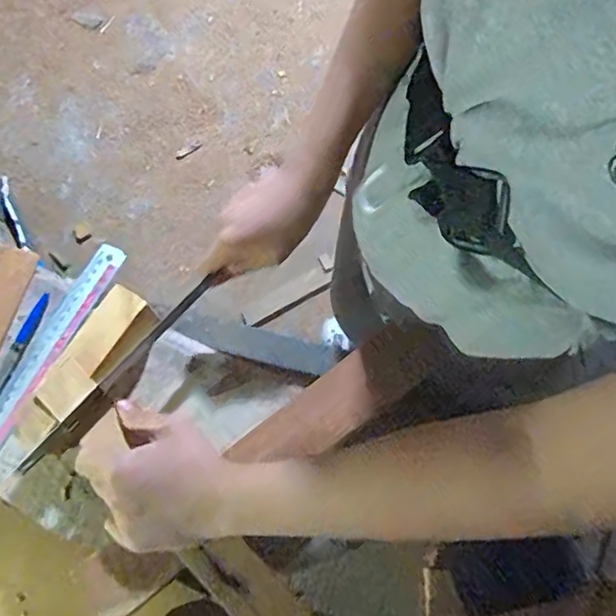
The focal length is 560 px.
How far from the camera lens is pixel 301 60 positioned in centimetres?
145.6

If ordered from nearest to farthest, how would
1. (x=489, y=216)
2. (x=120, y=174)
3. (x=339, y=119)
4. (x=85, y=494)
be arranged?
(x=489, y=216) < (x=339, y=119) < (x=85, y=494) < (x=120, y=174)

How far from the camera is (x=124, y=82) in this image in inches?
58.14

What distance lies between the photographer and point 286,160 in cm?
41.4

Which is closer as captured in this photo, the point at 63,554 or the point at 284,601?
the point at 284,601

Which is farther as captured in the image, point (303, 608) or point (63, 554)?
point (63, 554)

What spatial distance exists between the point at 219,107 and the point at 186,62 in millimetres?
193

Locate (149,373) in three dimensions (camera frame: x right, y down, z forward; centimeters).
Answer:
(-13.5, 5.4, 47.8)

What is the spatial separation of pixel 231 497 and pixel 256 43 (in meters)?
1.39

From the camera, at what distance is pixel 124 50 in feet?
4.94

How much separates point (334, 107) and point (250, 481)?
26.6cm

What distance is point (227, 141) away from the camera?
1400mm

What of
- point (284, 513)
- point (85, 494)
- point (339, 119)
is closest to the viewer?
point (284, 513)

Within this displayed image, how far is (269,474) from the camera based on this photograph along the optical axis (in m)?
0.38

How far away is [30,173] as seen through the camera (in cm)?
138.2

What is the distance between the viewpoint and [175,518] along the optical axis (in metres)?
0.38

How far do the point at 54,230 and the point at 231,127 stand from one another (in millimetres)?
514

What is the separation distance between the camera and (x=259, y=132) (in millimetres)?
1401

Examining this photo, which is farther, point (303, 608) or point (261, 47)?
point (261, 47)

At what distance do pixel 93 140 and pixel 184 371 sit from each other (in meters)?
1.17

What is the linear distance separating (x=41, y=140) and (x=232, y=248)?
125.6cm

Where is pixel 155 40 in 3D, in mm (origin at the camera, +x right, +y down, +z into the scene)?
(-433, -762, 1507)

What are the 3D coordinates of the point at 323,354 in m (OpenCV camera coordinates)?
(0.030, 0.094, 1.192)
